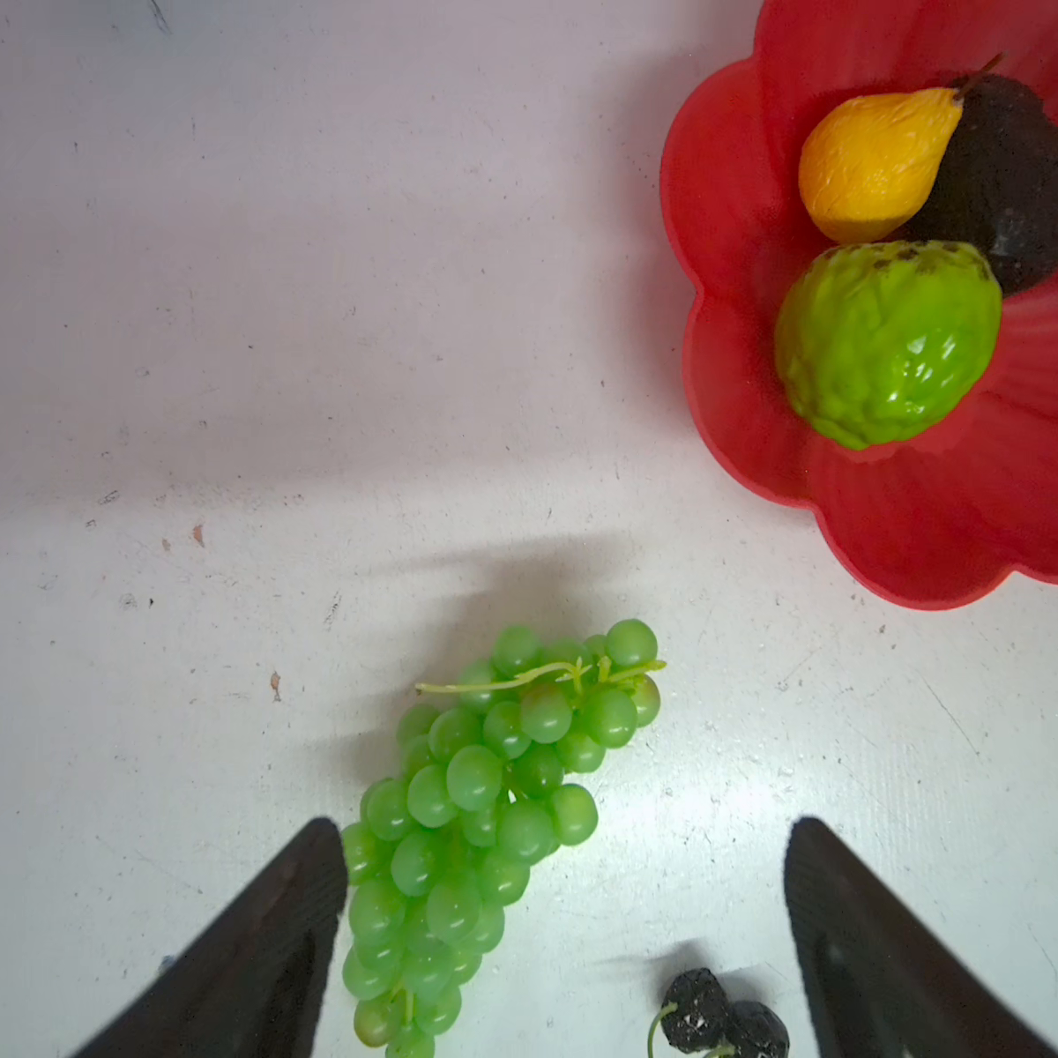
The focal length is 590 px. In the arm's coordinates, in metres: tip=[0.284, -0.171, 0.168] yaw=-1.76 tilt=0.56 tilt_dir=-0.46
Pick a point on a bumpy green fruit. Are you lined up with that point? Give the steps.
Bumpy green fruit: at (890, 314)
Where the gripper would land: (503, 704)
Offset right in the image ~ 0.132 m
Offset up in the image ~ 0.125 m
Image right, in the arm's axes = (cos(yaw), sin(yaw)) = (cos(-1.76), sin(-1.76)) = (-0.188, -0.982)
Image up, in the arm's axes = (-sin(yaw), cos(yaw)) = (0.982, -0.188)
Move = offset right * image right + offset up * image up = 0.132 * (-0.188, -0.982) + 0.125 * (0.982, -0.188) = (0.098, -0.153) m
Target = tip + move = (0.284, -0.171) + (0.098, -0.153) = (0.382, -0.324) m
Length of the move = sqrt(0.098**2 + (-0.153)**2) = 0.182 m
Lined up (within 0.02 m)? 0.182 >= 0.02, so no
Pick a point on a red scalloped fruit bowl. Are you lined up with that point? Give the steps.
Red scalloped fruit bowl: at (1031, 487)
Where the gripper would land: (503, 704)
Offset right in the image ~ 0.238 m
Offset up in the image ~ 0.076 m
Image right, in the arm's axes = (cos(yaw), sin(yaw)) = (cos(-1.76), sin(-1.76)) = (-0.188, -0.982)
Image up, in the arm's axes = (-sin(yaw), cos(yaw)) = (0.982, -0.188)
Move = offset right * image right + offset up * image up = 0.238 * (-0.188, -0.982) + 0.076 * (0.982, -0.188) = (0.030, -0.248) m
Target = tip + move = (0.284, -0.171) + (0.030, -0.248) = (0.314, -0.419) m
Length of the move = sqrt(0.030**2 + (-0.248)**2) = 0.250 m
Lined up (within 0.02 m)? 0.250 >= 0.02, so no
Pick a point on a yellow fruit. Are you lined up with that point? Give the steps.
Yellow fruit: at (872, 152)
Where the gripper would land: (503, 704)
Offset right in the image ~ 0.145 m
Offset up in the image ~ 0.196 m
Image right, in the arm's axes = (cos(yaw), sin(yaw)) = (cos(-1.76), sin(-1.76)) = (-0.188, -0.982)
Image up, in the arm's axes = (-sin(yaw), cos(yaw)) = (0.982, -0.188)
Move = offset right * image right + offset up * image up = 0.145 * (-0.188, -0.982) + 0.196 * (0.982, -0.188) = (0.165, -0.179) m
Target = tip + move = (0.284, -0.171) + (0.165, -0.179) = (0.449, -0.350) m
Length of the move = sqrt(0.165**2 + (-0.179)**2) = 0.243 m
Lined up (within 0.02 m)? 0.243 >= 0.02, so no
